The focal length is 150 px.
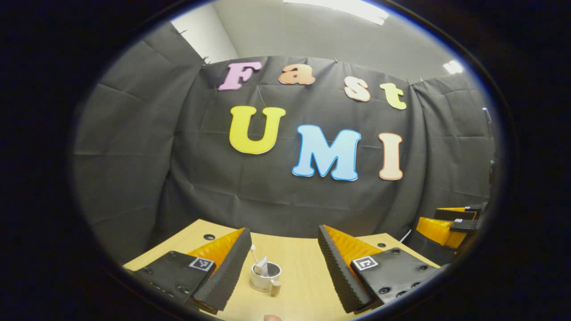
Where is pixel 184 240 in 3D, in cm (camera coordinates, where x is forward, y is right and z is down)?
(45.2, -49.2, 42.0)

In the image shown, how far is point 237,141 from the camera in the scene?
0.915 meters

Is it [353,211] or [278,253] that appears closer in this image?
[278,253]

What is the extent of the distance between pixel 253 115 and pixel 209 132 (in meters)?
0.354

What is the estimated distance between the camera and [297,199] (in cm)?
88.1

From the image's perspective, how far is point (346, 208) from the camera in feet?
2.821

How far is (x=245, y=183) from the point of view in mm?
888

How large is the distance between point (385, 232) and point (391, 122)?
3.277 ft

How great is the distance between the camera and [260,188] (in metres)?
0.887

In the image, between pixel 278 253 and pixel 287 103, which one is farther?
pixel 287 103

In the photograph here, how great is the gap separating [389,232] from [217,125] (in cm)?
165.8

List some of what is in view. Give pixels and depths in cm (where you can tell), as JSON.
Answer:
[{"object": "toothpaste tube", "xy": [262, 267]}, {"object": "desktop", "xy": [307, 285]}, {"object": "wooden counter", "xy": [303, 267], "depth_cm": 45.9}]

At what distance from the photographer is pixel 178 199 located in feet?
2.800

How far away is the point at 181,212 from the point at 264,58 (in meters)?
1.682

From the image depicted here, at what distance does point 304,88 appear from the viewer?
93.3 cm

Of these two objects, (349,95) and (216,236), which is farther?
(349,95)

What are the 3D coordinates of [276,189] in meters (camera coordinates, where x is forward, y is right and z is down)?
(0.888, -0.061, 0.188)

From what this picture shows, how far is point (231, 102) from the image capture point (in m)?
0.944
